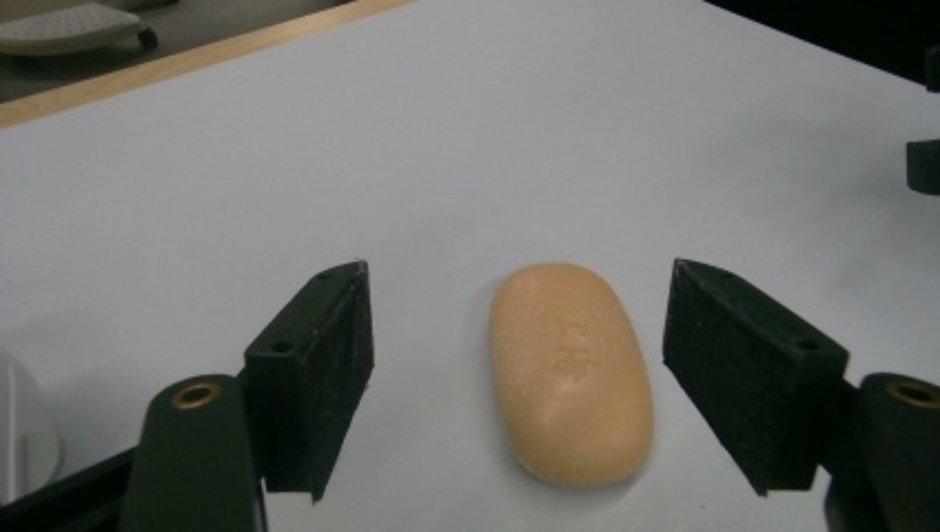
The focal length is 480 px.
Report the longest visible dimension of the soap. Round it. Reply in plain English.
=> Approximately 9 cm.
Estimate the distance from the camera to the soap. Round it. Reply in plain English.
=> The depth is 17 cm.
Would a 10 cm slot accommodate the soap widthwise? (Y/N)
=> Y.
